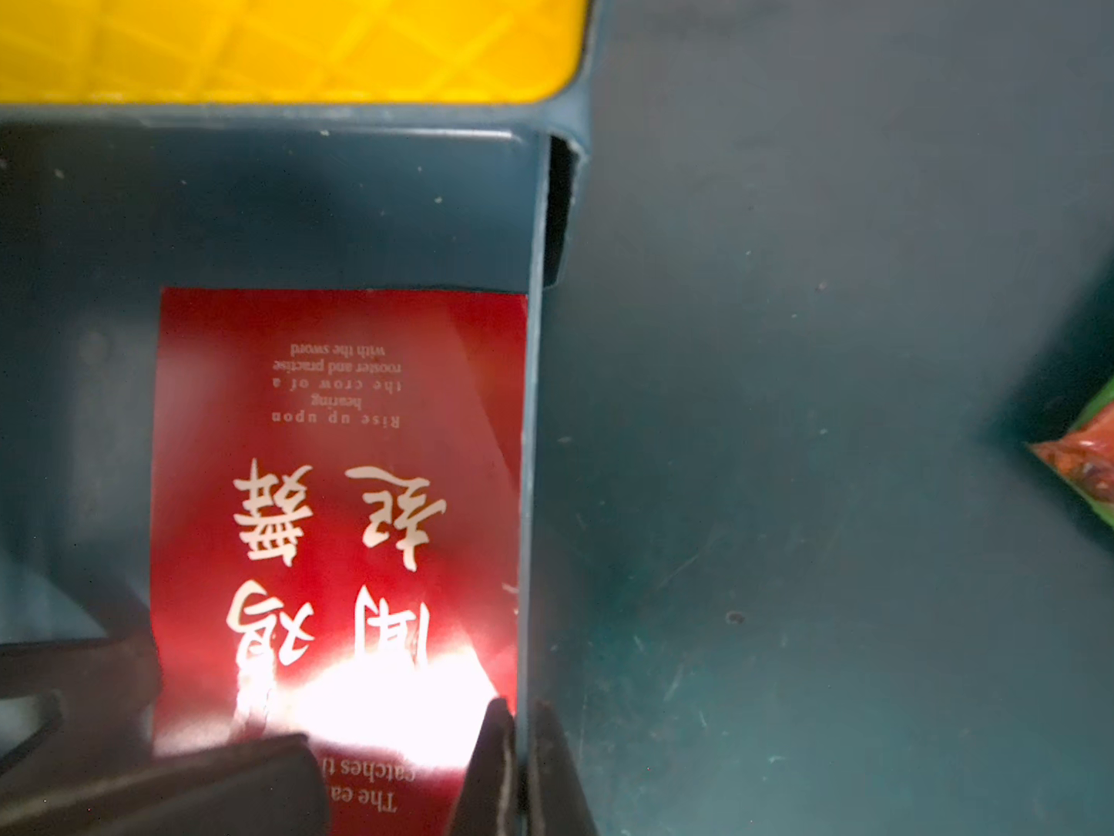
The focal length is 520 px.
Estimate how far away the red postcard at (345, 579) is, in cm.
14.5
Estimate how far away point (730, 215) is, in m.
0.15
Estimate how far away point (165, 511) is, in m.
0.14
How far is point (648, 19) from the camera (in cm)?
14.9
